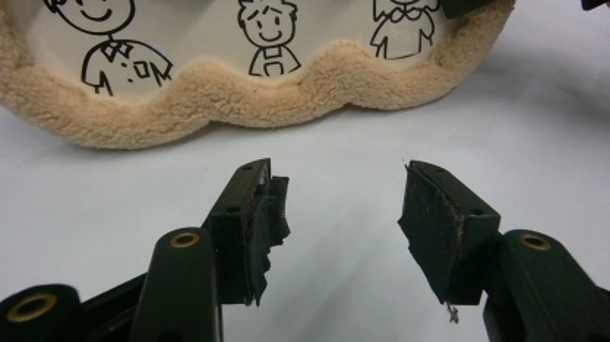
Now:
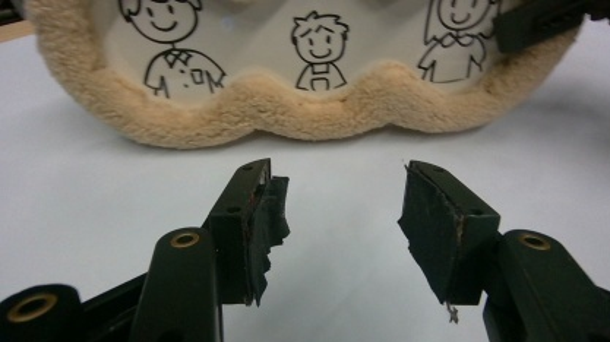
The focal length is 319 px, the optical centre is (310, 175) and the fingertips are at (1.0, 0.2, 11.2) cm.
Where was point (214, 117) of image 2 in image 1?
[164, 111]
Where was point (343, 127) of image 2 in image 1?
[301, 111]
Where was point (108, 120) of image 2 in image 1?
[43, 123]
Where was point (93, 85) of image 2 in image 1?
[19, 84]
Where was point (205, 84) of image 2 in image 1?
[151, 77]
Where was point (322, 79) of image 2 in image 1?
[275, 63]
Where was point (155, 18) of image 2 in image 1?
[86, 6]
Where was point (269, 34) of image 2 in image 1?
[214, 18]
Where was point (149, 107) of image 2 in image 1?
[91, 106]
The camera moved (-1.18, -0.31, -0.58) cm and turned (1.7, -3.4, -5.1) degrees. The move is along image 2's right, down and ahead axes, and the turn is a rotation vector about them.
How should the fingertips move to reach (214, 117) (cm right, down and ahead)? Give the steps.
In image 1: (164, 111)
Lens distortion: small
Corrected for the turn = (164, 111) rotated by (-1.7, 3.4, 5.1) degrees = (193, 111)
Parallax in x = 193 - 214 = -21 px
Pixels from centre = 193 - 310 = -117 px
Depth = (focal length * move right - pixels from centre * move ahead) / parallax = (319 * (-1.18) - (-117) * (-0.58)) / (-21) = (-376.42 - 67.86) / (-21) = -444.28 / (-21) = 21.2 cm
Right of the camera = (x - centre x) * depth / focal length = (214 - 310) * 21.2 / 319 = -6.4 cm
Down from the camera = (y - centre y) * depth / focal length = (117 - 175) * 21.2 / 319 = -3.9 cm
From the fingertips = (right, down, depth) - fingertips = (-6.4, -3.9, 21.2) - (1.0, 0.2, 11.2) = (-7.4, -4.1, 10.0) cm
Is that point where the fingertips would close? no
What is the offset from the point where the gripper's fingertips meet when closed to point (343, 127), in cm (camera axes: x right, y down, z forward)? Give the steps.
In image 1: (301, 111)
Lens distortion: small
Corrected for the turn = (301, 111) rotated by (-1.7, 3.4, 5.1) degrees = (325, 121)
Parallax in x = 325 - 343 = -18 px
Pixels from centre = 325 - 310 = 15 px
Depth = (focal length * move right - pixels from centre * move ahead) / parallax = (319 * (-1.18) - 15 * (-0.58)) / (-18) = (-376.42 - (-8.7)) / (-18) = -367.72 / (-18) = 20.4 cm
Right of the camera = (x - centre x) * depth / focal length = (343 - 310) * 20.4 / 319 = 2.1 cm
Down from the camera = (y - centre y) * depth / focal length = (127 - 175) * 20.4 / 319 = -3.1 cm
From the fingertips = (right, down, depth) - fingertips = (2.1, -3.1, 20.4) - (1.0, 0.2, 11.2) = (1.1, -3.3, 9.2) cm
Is that point where the fingertips would close? no
